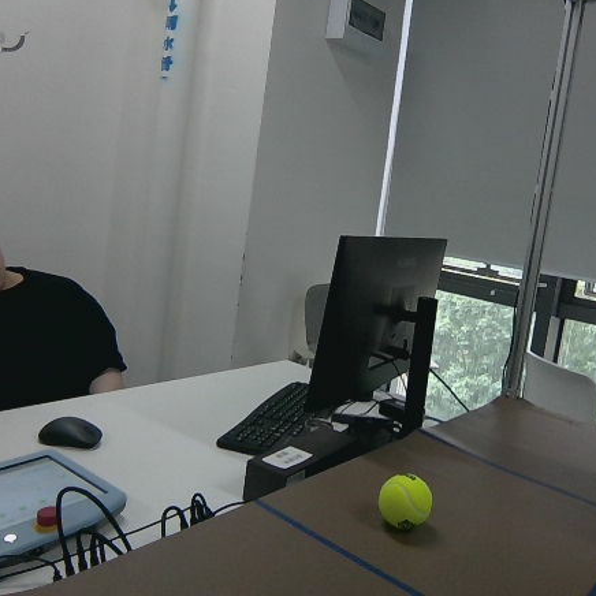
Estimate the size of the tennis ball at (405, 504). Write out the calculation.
Real span ~ 6.7 cm
Edge pixels: (405, 475), (405, 529)
Apparent span = 529 - 475 = 54 px
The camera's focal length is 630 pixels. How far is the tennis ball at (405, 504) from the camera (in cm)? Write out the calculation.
Depth = focal length * real span / apparent span = 630 * 6.7 / 54 = 78.2 cm
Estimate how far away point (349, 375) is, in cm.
119.0
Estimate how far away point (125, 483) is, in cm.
103.3
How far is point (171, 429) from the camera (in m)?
1.266
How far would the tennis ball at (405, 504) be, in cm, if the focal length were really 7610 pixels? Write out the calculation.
Depth = focal length * real span / apparent span = 7610 * 6.7 / 54 = 944.2 cm
